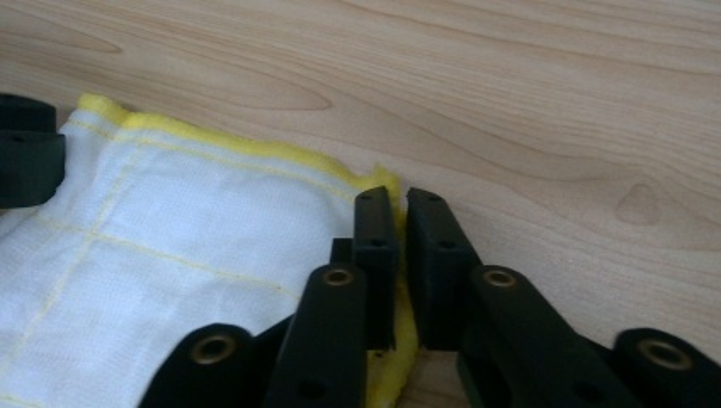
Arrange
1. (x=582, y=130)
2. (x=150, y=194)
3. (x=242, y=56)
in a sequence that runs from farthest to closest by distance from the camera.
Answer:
(x=242, y=56)
(x=582, y=130)
(x=150, y=194)

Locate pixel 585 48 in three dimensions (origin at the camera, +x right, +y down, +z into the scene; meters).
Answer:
(0.084, -0.058, 0.136)

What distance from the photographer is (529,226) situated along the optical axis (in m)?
0.113

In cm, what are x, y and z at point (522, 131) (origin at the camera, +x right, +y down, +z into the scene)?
(5.5, -2.4, 12.5)

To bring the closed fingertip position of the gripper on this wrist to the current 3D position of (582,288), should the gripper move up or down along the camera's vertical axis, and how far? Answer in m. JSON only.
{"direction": "down", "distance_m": 0.018}

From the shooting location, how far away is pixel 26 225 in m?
0.100

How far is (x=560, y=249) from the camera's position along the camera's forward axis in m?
0.110

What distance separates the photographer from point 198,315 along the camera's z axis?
0.087 metres

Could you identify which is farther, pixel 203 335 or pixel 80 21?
pixel 80 21

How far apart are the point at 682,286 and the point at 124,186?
158 mm

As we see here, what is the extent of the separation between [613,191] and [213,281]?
0.120 metres

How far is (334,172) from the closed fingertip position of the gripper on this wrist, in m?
0.023

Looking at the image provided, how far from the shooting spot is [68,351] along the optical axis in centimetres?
8.5

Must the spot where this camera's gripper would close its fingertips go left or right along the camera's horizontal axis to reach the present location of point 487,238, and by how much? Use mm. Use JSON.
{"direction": "right", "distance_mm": 30}

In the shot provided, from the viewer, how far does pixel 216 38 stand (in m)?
0.155

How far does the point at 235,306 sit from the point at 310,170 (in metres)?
0.041

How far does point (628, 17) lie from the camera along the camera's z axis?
0.459 feet

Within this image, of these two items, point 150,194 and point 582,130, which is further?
point 582,130

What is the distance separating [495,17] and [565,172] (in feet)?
0.231

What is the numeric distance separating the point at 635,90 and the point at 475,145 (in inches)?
2.36

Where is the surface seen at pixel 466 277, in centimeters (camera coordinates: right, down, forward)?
(2.1, 1.5, 7.3)

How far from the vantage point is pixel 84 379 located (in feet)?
0.271

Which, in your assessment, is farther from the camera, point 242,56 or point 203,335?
point 242,56

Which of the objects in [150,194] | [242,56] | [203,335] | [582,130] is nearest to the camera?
[203,335]

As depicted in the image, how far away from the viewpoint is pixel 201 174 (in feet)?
0.340

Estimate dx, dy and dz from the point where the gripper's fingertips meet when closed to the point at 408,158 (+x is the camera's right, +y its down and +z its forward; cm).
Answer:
(0.8, -2.2, 1.3)

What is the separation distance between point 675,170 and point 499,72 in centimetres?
6.5
